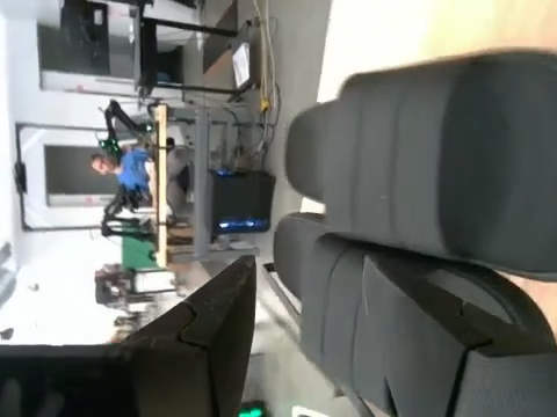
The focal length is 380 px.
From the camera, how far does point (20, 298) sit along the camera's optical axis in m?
4.418

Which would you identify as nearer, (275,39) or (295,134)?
(295,134)

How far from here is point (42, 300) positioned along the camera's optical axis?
4.536 metres

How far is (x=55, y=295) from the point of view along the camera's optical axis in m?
4.596

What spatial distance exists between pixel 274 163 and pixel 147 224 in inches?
53.39

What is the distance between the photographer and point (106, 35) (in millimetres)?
2795

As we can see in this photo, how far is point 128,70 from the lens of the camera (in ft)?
10.875

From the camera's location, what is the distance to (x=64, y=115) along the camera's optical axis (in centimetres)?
450.4

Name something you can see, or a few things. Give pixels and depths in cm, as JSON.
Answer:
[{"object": "black rubber slides", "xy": [455, 174], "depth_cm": 14.6}]

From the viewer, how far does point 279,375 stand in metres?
2.914

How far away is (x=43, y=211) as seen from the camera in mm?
4485

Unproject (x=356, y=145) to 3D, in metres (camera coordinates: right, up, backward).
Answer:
(0.036, 0.029, -0.174)

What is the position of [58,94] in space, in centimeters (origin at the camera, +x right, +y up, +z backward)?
(-268.0, 139.2, -450.6)

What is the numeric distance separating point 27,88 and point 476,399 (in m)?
5.495

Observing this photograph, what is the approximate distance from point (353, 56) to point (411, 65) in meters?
0.150

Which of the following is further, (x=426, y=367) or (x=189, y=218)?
(x=189, y=218)

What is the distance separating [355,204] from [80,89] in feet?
17.230

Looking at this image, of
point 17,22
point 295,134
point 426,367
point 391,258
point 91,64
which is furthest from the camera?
point 17,22
